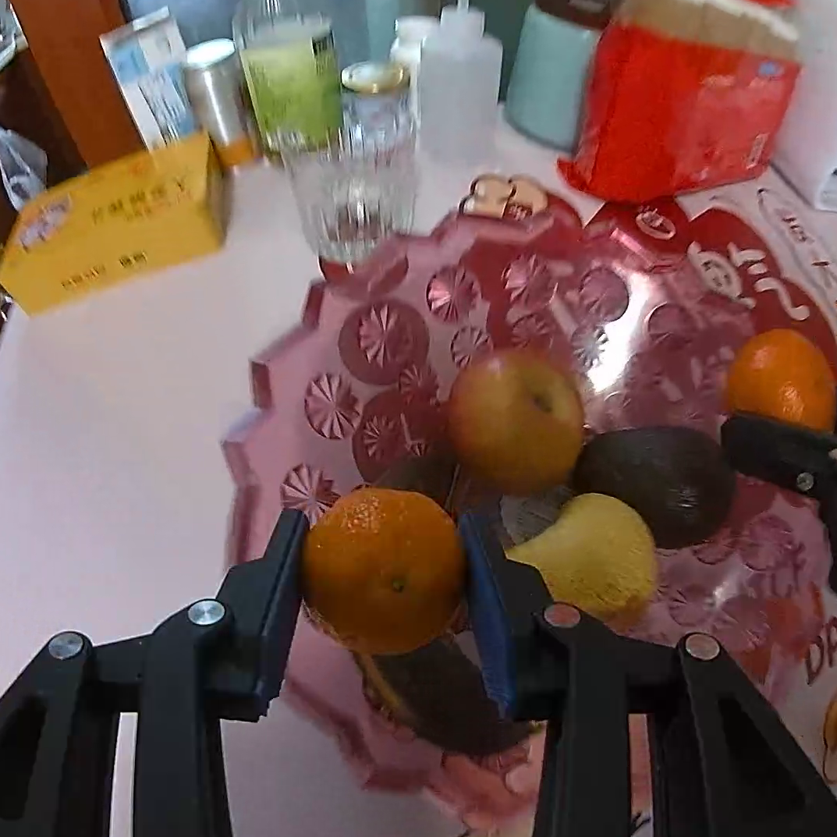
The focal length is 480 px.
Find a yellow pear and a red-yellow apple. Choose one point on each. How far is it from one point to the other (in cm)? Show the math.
Yellow pear: pixel (594, 558), depth: about 14.9 cm
Red-yellow apple: pixel (516, 411), depth: about 18.7 cm
Difference across the image: about 5.5 cm
Depth difference = 18.7 - 14.9 = 3.8 cm
Straight-line distance = sqrt(difference across the image^2 + depth difference^2) = sqrt(5.5^2 + 3.8^2) = 6.7 cm
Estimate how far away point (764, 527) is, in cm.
16.9
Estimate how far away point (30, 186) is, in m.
1.068
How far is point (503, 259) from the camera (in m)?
0.236
